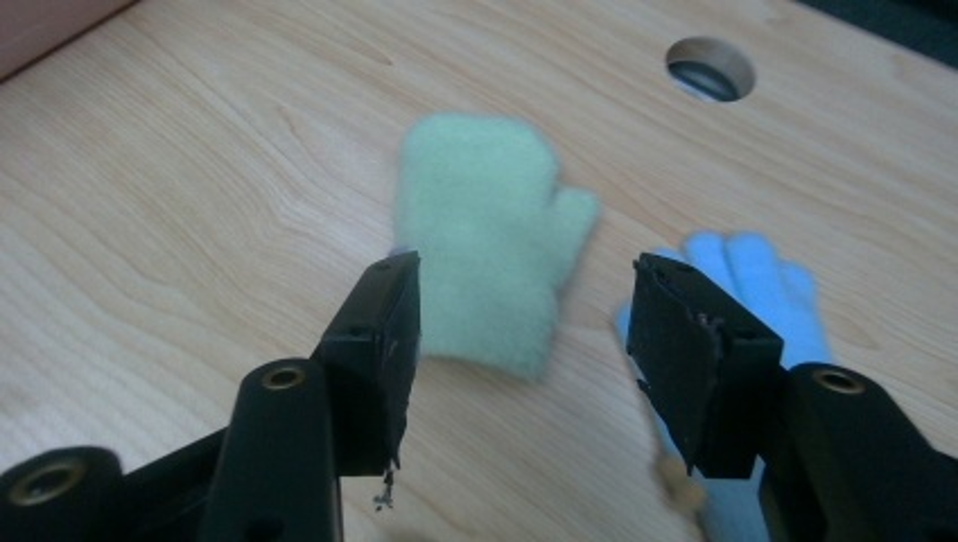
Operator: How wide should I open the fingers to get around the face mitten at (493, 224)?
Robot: I'd estimate 7.5 cm.
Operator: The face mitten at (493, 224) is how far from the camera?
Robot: It's about 19.8 cm away.
